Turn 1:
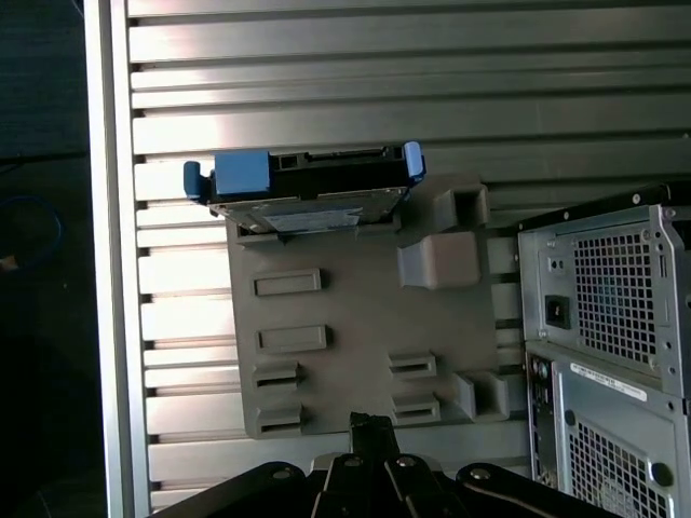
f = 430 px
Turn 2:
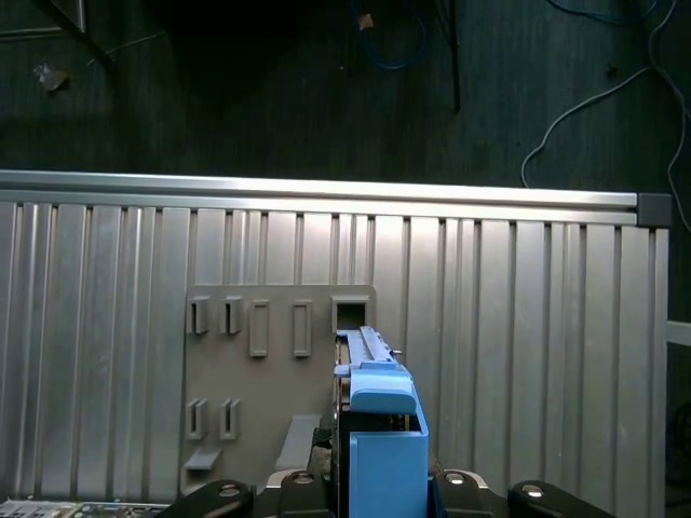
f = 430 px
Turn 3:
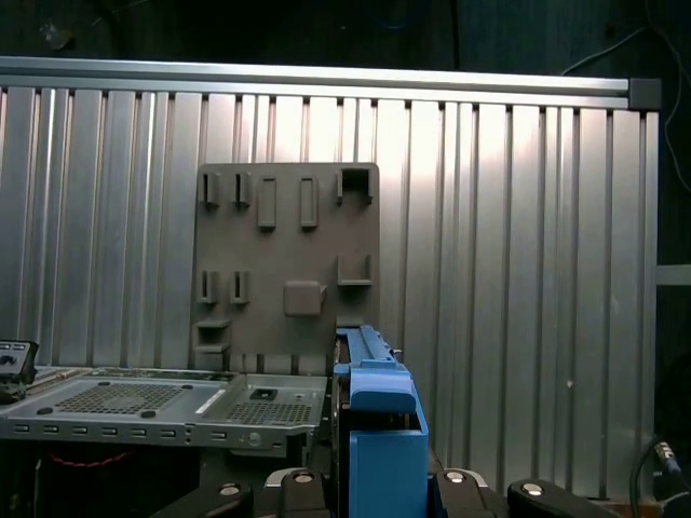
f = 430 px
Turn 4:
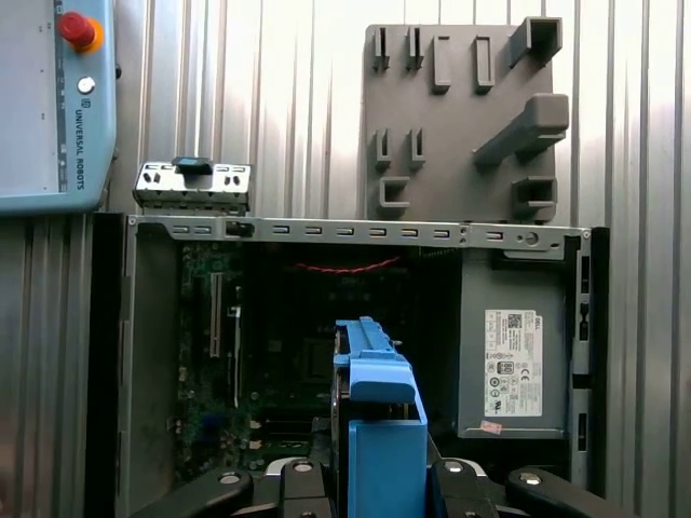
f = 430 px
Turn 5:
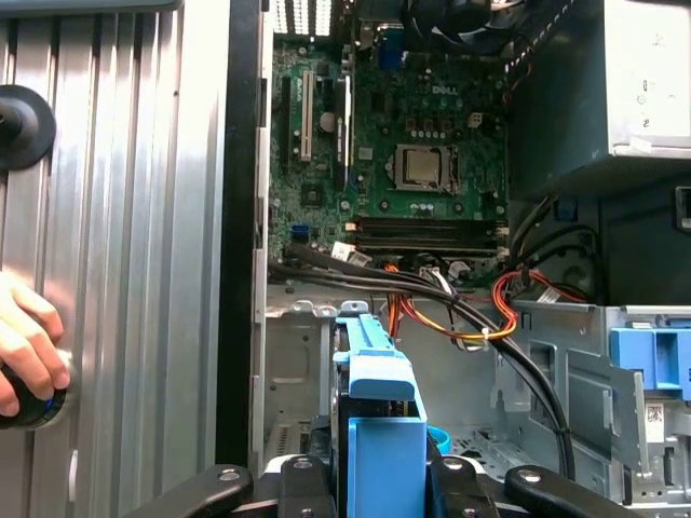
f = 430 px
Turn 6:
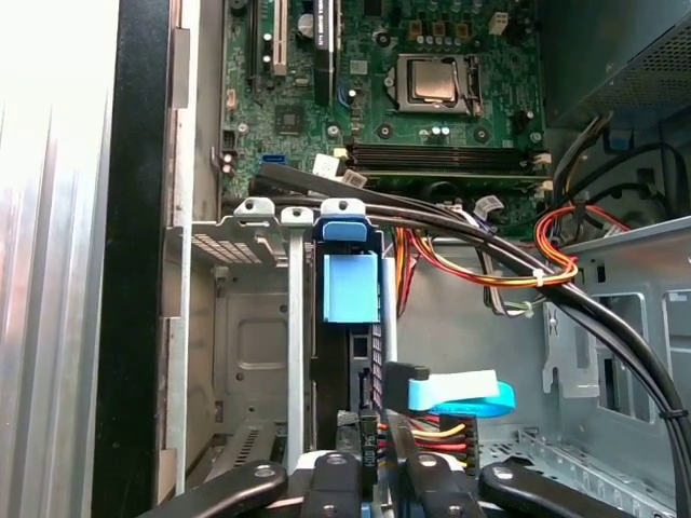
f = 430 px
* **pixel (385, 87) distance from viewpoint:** 333mm
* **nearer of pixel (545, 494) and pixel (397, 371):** pixel (545, 494)
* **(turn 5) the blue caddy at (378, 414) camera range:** 118mm
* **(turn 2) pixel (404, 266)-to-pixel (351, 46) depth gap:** 847mm
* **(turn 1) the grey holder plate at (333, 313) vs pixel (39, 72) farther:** pixel (39, 72)
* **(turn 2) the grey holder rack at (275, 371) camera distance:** 464mm
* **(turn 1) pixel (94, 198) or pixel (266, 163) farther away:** pixel (94, 198)
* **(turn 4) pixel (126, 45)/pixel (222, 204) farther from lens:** pixel (126, 45)
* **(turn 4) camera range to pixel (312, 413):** 443mm
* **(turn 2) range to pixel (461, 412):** 470mm
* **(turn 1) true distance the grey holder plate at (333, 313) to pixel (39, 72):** 1310mm
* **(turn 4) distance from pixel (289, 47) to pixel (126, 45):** 179mm
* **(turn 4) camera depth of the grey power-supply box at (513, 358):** 310mm
